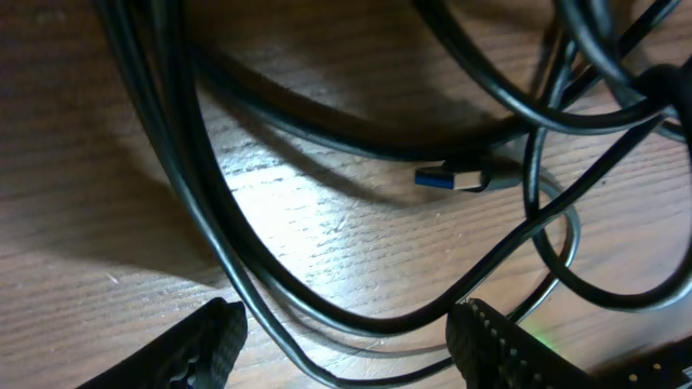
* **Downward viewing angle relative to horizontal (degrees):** 49
